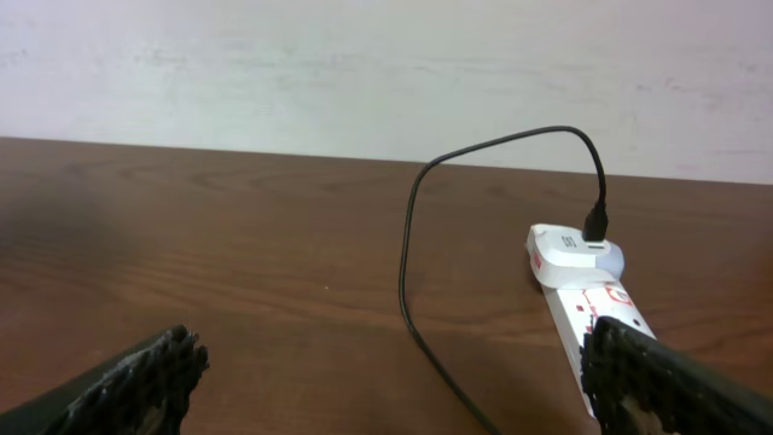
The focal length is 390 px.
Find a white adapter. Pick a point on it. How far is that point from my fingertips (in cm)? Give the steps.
Where the fingertips would meet: pixel (382, 359), depth ≈ 9.5 cm
White adapter: pixel (577, 266), depth ≈ 32.7 cm
Ahead = object depth - fingertip depth = 32.7 - 9.5 = 23.2 cm
Right of the fingertips ≈ 16.4 cm
Down from the fingertips ≈ 0.8 cm
Distance = √(ahead² + right² + down²) = √(23.2² + 16.4² + 0.8²) = 28.4 cm
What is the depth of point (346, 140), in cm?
60.8
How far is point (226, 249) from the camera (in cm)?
41.8
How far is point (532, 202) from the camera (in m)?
0.506
